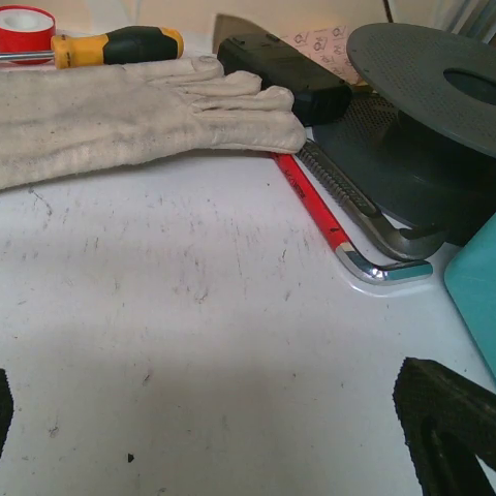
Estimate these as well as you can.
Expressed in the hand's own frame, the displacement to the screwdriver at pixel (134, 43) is 5.2 cm left, 7.3 cm up and 28.1 cm forward.
